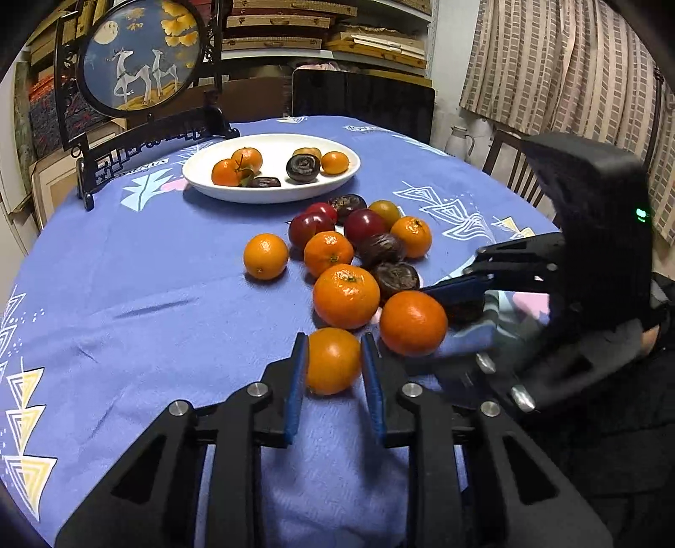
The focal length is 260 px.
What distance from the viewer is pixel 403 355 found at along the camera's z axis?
5.78 inches

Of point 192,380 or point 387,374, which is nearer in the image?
point 387,374

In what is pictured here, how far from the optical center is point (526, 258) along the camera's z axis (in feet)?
0.480

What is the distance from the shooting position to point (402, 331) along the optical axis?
0.143m

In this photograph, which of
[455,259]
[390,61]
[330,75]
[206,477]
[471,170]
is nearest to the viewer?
[206,477]

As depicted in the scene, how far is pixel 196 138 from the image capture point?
505mm

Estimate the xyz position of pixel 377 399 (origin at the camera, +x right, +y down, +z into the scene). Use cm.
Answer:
(1.4, 4.0, 7.7)

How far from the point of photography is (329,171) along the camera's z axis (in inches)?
13.62

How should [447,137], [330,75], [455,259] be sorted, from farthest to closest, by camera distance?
[447,137] > [330,75] > [455,259]

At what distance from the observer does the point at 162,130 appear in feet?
1.344

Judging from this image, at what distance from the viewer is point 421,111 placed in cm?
139.2

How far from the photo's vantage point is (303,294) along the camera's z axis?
0.197 m

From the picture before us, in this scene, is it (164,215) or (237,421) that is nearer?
(237,421)

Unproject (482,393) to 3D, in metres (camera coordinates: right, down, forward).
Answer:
(0.070, 0.054, 0.099)

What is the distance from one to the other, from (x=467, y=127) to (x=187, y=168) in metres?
1.702

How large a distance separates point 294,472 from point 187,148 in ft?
2.133

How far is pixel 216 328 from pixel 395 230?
0.563 feet

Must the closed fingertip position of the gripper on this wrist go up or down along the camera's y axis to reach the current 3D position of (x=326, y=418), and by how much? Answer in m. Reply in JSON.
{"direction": "down", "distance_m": 0.042}

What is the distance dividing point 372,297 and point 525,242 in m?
0.127

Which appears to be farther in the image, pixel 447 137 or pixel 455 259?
pixel 447 137

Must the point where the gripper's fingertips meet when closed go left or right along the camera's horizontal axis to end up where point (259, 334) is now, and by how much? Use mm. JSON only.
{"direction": "left", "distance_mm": 50}

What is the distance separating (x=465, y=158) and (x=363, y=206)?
1.495 m

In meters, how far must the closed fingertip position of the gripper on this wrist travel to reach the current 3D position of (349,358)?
0.012

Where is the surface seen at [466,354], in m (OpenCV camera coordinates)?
(0.090, 0.052, 0.155)

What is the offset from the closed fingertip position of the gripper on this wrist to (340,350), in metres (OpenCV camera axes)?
(0.004, 0.004, 0.003)

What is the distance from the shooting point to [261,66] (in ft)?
3.267

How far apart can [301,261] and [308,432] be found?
14.3 centimetres
